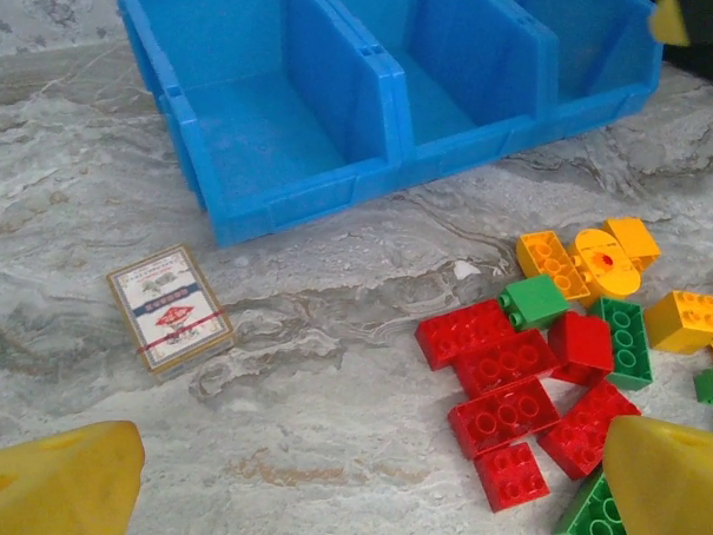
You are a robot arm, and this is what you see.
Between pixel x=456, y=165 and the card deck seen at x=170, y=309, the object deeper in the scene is pixel x=456, y=165.
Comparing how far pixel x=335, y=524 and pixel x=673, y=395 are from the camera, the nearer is pixel x=335, y=524.
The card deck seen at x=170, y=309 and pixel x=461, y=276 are twenty-two centimetres apart.
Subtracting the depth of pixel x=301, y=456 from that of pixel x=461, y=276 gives nine centimetres.
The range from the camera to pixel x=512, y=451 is twenty-eight centimetres.
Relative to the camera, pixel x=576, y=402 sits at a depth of thirty-one centimetres.
